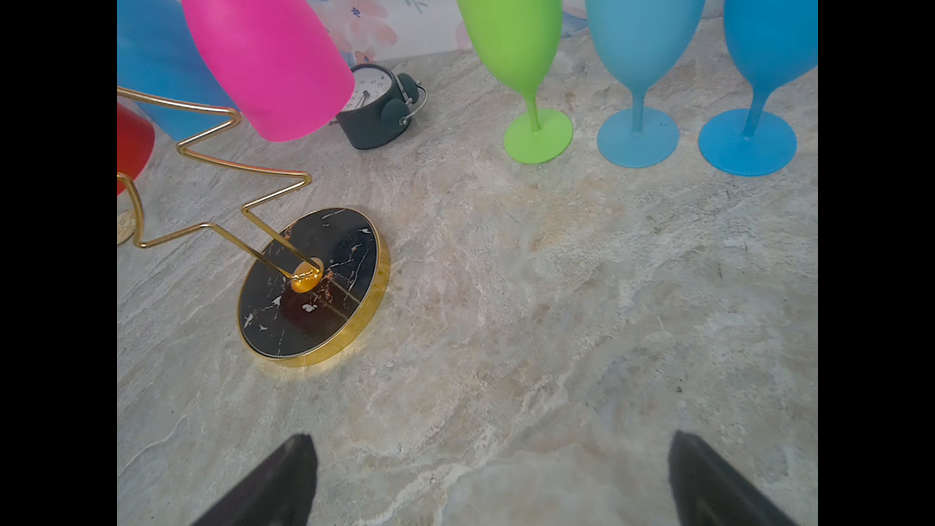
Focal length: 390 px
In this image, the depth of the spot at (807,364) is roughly 0.240 metres.
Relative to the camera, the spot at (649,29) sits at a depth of 0.237 metres.
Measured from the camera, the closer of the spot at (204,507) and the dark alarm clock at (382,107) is the spot at (204,507).
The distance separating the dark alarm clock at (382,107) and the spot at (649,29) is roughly 0.297 metres.
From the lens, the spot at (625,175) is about 0.348 metres away.
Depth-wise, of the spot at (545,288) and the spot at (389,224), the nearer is the spot at (545,288).
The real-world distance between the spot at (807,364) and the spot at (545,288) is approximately 0.181 metres.
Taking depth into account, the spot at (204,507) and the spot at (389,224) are 0.267 metres apart.
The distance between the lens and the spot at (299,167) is 0.512 metres.
